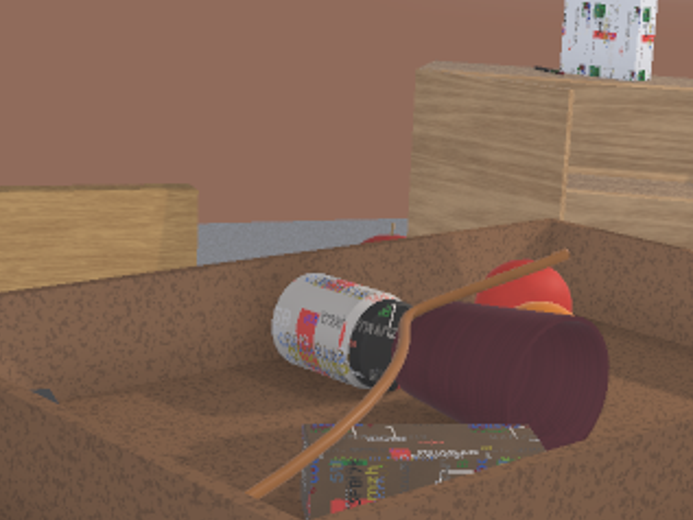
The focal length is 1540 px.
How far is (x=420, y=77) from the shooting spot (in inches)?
116.94

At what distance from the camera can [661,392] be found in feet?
3.42

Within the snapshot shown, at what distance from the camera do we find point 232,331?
1.05 metres

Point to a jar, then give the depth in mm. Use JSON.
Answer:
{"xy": [337, 328], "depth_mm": 998}

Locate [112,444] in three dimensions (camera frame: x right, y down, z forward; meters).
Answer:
(-0.103, 0.082, 0.683)

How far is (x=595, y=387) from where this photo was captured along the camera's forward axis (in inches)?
35.96

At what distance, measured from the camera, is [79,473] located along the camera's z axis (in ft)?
2.32

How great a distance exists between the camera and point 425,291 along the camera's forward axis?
1173 millimetres

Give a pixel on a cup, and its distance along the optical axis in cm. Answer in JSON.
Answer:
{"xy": [486, 359], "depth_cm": 87.1}

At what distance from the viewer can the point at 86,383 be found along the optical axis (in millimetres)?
983

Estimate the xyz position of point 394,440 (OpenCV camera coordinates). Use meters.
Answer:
(0.025, 0.093, 0.792)

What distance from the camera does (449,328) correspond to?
2.978ft
